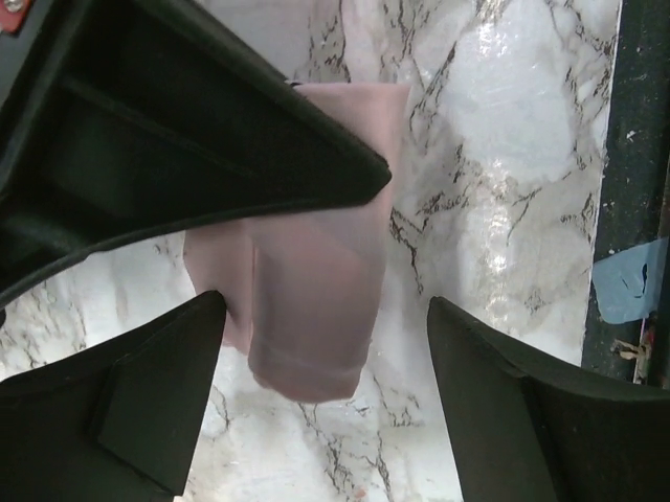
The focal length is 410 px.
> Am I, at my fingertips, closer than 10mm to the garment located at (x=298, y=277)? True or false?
False
